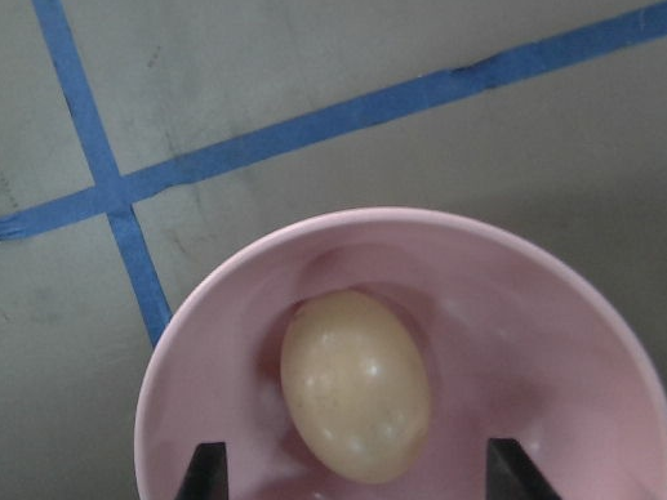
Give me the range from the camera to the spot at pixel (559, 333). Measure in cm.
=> 16.0cm
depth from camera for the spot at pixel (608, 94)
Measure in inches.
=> 7.2in
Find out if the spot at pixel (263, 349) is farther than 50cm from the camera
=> no
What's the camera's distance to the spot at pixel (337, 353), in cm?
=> 17.2cm
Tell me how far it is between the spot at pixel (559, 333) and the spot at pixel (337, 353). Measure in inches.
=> 2.4in
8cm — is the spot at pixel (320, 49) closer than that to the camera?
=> no
